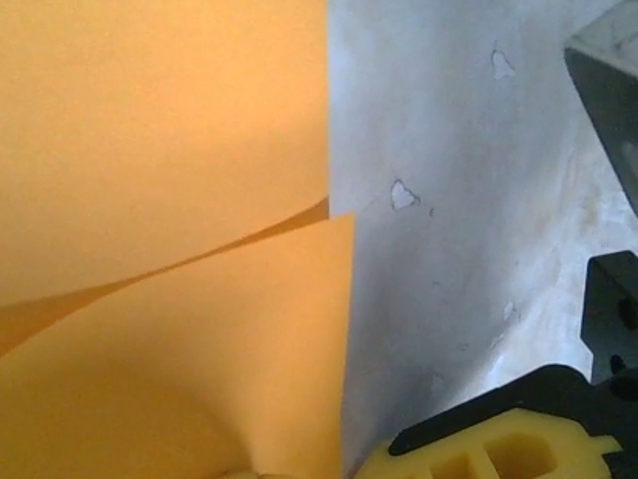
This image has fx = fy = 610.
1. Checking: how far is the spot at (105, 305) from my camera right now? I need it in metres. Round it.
Depth: 0.07 metres.
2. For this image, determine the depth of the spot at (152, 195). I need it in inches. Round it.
3 inches or so.
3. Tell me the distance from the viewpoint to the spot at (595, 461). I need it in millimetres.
101 millimetres, roughly.
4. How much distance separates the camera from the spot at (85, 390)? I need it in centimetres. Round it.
The depth is 6 centimetres.
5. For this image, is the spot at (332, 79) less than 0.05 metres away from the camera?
no
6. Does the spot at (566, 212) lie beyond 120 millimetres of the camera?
yes
